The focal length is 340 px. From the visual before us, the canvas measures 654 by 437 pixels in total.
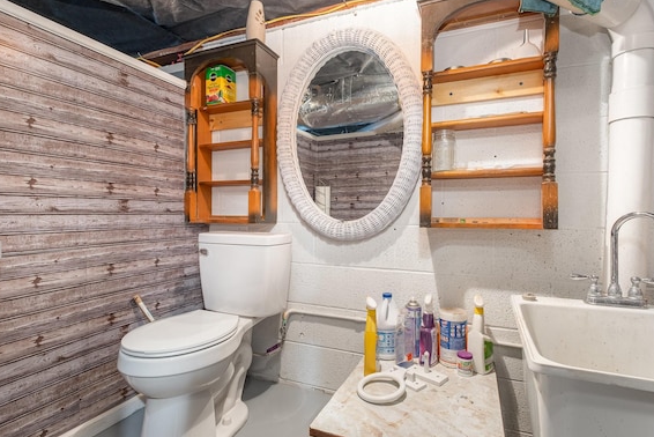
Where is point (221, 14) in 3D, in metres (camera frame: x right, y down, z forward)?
(-0.56, -1.09, 1.83)

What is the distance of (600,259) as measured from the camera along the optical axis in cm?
120

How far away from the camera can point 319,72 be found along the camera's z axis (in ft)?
5.56

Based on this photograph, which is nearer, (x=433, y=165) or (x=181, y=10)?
(x=433, y=165)

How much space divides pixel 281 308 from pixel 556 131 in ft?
4.67

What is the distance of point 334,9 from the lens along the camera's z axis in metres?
1.65

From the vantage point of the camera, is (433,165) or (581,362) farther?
(433,165)

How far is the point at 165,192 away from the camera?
181cm

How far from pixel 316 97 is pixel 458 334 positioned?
1.27 m

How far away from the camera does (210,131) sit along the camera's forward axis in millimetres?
1974

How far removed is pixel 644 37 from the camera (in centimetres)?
106

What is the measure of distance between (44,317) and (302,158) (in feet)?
4.09

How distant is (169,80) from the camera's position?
1.81 metres

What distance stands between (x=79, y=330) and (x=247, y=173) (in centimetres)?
103

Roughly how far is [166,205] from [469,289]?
5.10 feet

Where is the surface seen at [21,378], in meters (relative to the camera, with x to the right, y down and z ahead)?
(-1.11, 0.58, 1.25)

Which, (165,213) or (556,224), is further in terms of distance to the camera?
(165,213)

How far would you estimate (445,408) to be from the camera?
3.35 feet

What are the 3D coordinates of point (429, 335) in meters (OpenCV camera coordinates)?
(0.40, 0.45, 1.28)

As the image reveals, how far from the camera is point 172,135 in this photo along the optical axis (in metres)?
1.85

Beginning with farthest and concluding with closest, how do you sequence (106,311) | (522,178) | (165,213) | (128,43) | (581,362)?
1. (128,43)
2. (165,213)
3. (106,311)
4. (522,178)
5. (581,362)

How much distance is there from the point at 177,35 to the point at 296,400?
2158 millimetres

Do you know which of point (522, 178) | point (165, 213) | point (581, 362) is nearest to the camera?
point (581, 362)
